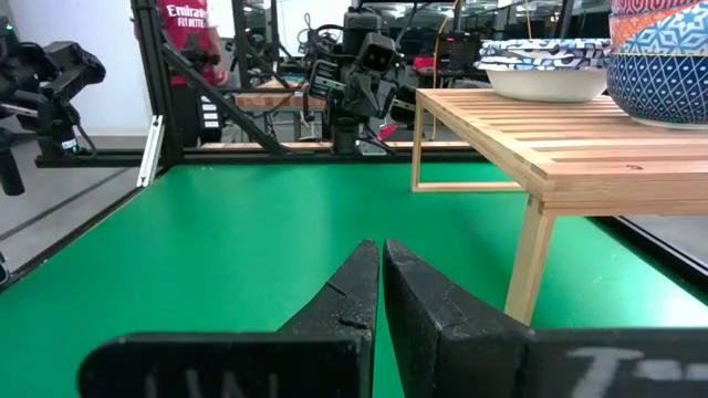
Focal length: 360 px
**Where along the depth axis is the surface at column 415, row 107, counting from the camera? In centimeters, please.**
Approximately 59.4 cm.

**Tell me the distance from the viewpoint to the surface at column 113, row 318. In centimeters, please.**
I'd say 33.7 cm.

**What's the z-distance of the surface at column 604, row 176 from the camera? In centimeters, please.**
I'd estimate 20.2 cm.

